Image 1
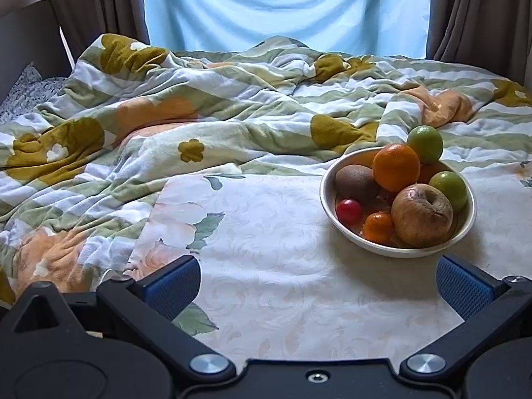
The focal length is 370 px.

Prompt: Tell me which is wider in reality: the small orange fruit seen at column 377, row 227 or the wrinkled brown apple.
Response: wrinkled brown apple

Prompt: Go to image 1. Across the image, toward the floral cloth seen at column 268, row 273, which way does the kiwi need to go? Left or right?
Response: left

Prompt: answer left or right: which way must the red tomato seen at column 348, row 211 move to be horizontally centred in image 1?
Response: left

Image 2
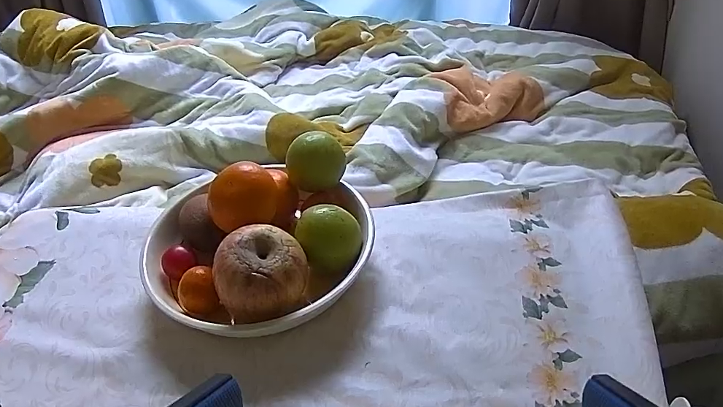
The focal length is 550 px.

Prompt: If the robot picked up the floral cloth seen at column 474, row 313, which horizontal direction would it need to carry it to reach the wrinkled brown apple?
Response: left

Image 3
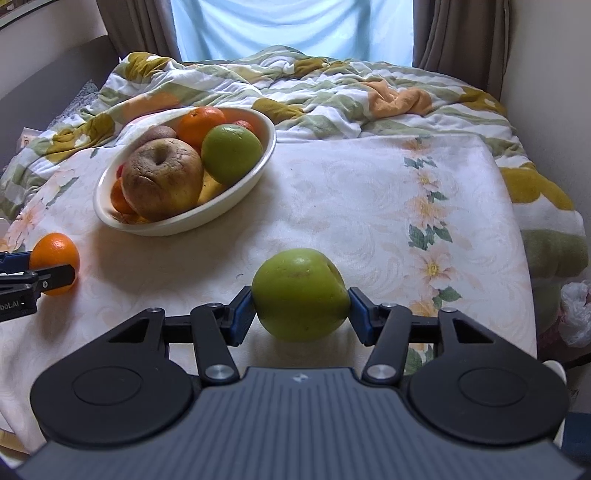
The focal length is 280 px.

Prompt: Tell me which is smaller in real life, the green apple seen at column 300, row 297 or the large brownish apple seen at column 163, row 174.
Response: green apple

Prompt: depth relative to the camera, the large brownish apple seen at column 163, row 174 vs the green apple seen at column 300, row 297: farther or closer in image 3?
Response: farther

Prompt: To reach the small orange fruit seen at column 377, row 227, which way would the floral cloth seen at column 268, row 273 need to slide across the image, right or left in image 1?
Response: right

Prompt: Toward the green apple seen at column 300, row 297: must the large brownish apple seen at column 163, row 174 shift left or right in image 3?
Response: right

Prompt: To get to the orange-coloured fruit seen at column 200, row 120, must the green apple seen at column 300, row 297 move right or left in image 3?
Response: left

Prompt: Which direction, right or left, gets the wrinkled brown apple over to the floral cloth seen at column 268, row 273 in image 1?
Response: left

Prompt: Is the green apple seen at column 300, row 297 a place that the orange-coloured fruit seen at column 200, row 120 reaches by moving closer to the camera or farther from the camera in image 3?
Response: closer

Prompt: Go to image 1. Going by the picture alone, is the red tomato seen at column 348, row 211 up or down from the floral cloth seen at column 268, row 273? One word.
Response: up

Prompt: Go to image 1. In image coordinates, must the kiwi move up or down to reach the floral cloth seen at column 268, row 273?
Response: down

